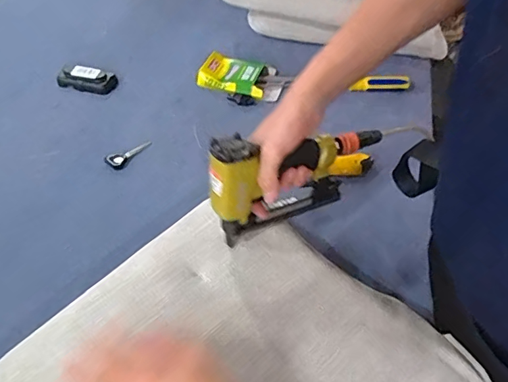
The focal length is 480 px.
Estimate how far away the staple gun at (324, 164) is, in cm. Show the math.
Edge pixels: (208, 168), (373, 163)
Real size ≈ 21.5 cm
Size in pixels = sqrt((373 - 208)^2 + (168 - 163)^2) = 165 px
Distance = focal length * real size / size in pixels = 480 * 21.5 / 165 = 62.5 cm
